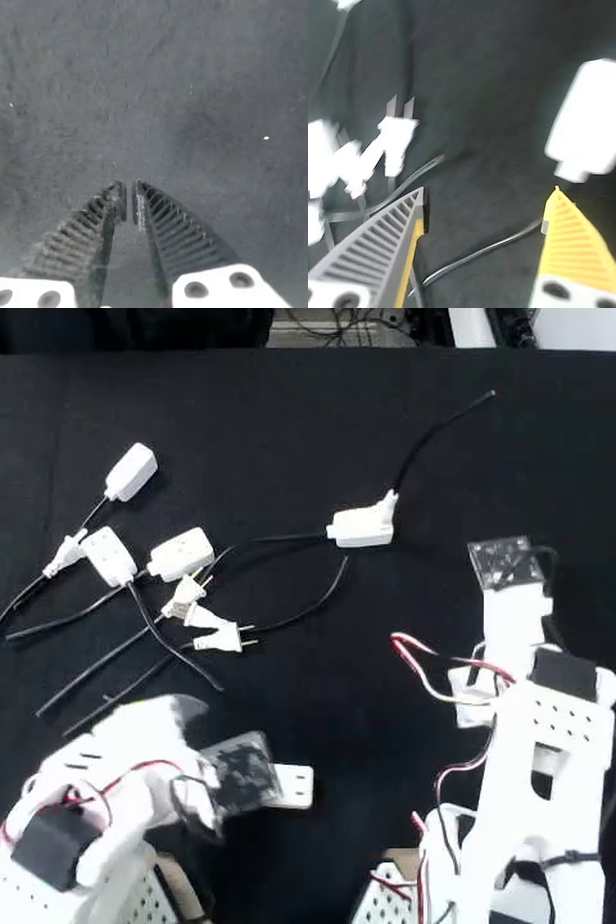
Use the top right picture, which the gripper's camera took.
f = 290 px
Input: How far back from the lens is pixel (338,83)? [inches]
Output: 9.5 inches
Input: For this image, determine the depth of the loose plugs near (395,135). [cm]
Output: 21.0 centimeters
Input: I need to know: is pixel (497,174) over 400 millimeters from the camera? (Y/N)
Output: N
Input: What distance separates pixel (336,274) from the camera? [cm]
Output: 7.7 centimeters
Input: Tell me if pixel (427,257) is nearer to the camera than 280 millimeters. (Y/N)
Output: Y
